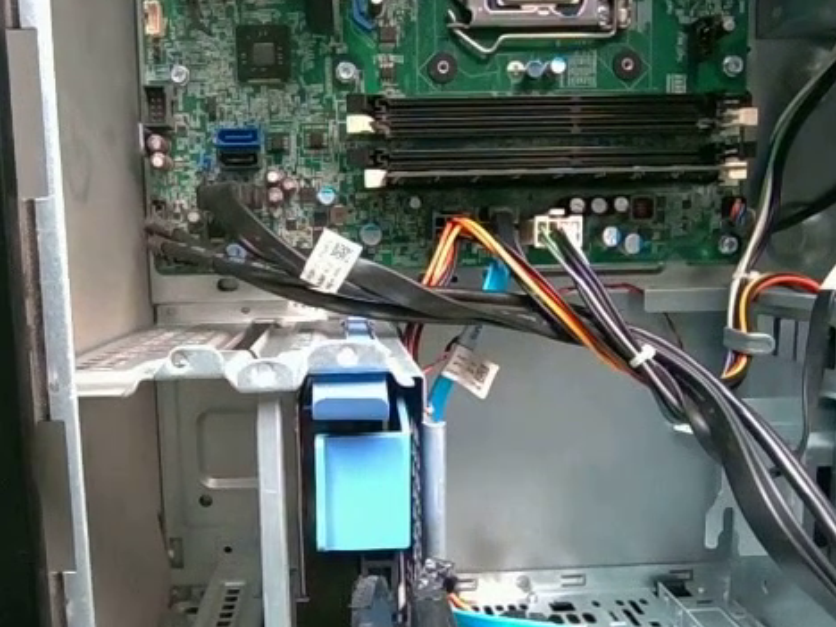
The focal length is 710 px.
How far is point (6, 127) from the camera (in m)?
0.132
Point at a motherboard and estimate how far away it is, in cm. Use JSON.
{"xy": [392, 63], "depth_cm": 28.2}
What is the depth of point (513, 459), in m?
0.323
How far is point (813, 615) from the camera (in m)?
0.260
